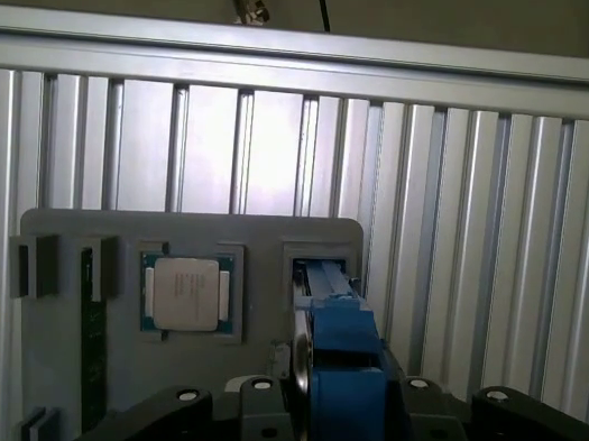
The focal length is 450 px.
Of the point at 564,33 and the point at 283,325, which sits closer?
the point at 283,325

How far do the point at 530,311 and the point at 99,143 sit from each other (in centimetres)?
28.7

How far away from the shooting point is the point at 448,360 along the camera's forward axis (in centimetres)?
27.8

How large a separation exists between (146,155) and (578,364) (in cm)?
30.3

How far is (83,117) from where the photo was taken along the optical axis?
0.268m

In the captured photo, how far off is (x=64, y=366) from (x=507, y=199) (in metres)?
0.292

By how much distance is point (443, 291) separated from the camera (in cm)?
27.6

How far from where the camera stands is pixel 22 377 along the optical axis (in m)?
0.270

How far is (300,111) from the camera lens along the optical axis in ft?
0.882

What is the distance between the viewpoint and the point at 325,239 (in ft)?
0.864

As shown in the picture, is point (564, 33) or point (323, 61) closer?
point (323, 61)

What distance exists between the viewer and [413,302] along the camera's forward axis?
27.6 cm

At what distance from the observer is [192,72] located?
267 mm

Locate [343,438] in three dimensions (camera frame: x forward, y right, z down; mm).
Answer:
(118, 13, 59)

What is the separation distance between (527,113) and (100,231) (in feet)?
0.881

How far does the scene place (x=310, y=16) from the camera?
1003 mm

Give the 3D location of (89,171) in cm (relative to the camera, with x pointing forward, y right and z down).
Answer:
(26.9, -12.5, -3.0)

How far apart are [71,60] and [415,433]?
0.902 feet

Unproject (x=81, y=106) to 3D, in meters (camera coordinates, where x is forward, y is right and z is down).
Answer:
(0.268, -0.129, -0.069)

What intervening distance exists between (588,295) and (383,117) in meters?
0.173

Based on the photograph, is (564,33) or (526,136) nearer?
(526,136)
